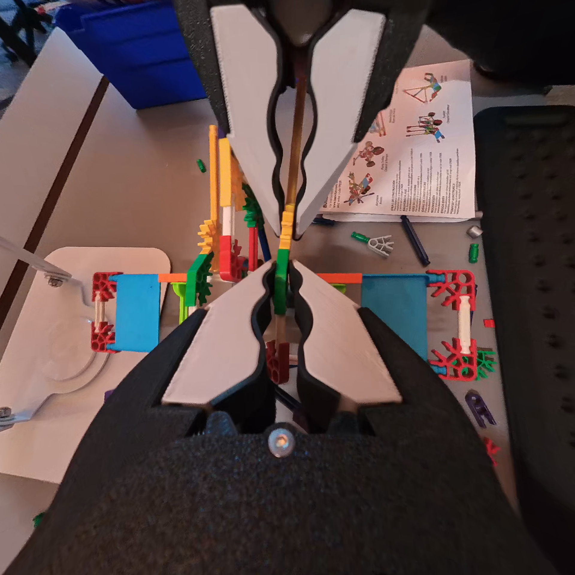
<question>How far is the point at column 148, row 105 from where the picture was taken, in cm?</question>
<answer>34.6 cm</answer>
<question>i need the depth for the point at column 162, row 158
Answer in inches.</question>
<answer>12.4 in</answer>
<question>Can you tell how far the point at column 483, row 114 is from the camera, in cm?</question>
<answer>24.9 cm</answer>
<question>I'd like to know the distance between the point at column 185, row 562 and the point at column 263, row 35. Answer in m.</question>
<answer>0.149 m</answer>
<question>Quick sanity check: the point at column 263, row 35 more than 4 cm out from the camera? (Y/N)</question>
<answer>Y</answer>
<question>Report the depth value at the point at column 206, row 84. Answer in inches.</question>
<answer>4.1 in</answer>
